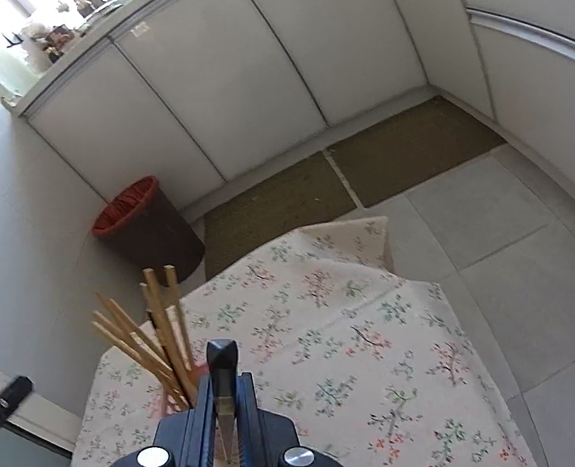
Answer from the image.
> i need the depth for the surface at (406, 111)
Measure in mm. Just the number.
1244
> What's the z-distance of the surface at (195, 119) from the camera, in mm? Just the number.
1123
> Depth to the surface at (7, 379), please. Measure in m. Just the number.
0.454
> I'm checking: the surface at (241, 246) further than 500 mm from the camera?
yes
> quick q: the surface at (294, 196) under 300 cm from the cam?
yes
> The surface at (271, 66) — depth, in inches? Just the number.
41.9
